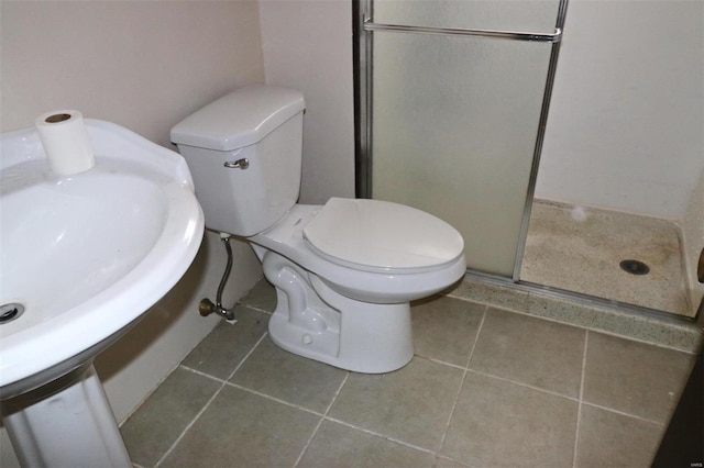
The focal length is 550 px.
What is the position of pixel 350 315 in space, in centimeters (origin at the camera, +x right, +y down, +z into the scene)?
(-1, 26, 173)

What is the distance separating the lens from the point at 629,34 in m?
2.23

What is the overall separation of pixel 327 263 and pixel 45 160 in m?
0.76

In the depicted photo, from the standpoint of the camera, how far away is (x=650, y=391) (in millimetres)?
1712

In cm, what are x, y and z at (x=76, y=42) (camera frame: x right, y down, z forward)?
(-63, -44, 126)

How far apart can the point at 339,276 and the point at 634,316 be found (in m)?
1.07

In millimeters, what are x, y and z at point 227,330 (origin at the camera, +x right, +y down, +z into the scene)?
(-449, 346, 1992)

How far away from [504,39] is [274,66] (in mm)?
793

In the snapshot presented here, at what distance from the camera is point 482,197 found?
6.34 ft

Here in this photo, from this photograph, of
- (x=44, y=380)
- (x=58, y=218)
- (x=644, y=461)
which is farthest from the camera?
(x=644, y=461)

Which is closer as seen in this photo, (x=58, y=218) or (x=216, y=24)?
(x=58, y=218)

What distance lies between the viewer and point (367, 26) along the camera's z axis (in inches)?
70.3

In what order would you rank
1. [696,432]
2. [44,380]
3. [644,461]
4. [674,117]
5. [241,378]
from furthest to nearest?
[674,117]
[241,378]
[644,461]
[44,380]
[696,432]

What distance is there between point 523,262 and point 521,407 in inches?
27.2

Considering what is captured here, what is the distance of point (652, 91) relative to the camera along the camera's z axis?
2.30 meters

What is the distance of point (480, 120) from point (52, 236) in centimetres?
131

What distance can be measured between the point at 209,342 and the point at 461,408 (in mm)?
880

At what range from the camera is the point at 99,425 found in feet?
3.46

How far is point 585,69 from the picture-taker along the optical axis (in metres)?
2.35

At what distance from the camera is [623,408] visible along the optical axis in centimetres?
166

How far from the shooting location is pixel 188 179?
43.0 inches

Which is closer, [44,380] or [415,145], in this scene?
[44,380]
